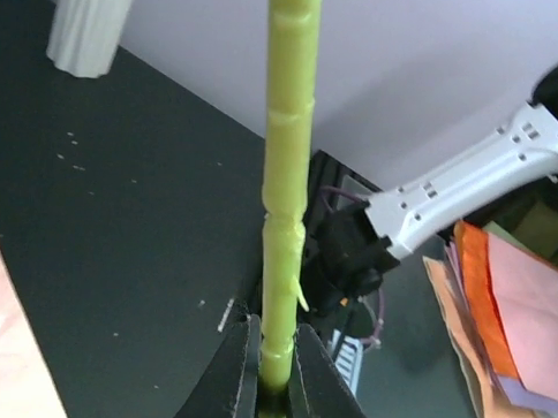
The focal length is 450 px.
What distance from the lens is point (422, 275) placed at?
74.0cm

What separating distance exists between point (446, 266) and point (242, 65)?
486 millimetres

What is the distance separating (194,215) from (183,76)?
0.323 m

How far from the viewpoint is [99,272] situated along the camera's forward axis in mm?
447

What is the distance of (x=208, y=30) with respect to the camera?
715 mm

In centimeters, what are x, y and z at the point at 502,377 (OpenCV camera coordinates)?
(30.7, 23.2, 63.2)

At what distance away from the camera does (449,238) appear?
828 mm

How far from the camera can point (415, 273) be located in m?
0.730

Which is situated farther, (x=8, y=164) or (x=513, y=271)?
(x=513, y=271)

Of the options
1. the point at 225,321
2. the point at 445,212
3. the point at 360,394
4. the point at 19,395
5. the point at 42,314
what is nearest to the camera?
the point at 19,395

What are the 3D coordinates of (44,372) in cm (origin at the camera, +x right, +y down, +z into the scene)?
(-19.1, 13.3, 36.5)

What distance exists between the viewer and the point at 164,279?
48.2cm

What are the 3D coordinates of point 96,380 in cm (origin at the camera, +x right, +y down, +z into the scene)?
(-15.6, 14.7, 38.6)

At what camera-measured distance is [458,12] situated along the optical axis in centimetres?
62.8

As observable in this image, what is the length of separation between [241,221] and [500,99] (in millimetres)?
449

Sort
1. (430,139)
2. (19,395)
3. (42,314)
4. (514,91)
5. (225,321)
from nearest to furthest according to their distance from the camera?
1. (19,395)
2. (42,314)
3. (225,321)
4. (514,91)
5. (430,139)

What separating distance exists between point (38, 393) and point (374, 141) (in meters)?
0.614

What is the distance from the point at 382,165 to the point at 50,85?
54.3cm

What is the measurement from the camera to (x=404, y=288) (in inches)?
27.35

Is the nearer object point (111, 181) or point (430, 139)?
point (111, 181)

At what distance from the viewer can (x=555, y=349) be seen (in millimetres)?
724

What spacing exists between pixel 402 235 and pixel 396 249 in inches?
0.63

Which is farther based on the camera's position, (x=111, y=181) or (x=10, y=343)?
(x=111, y=181)
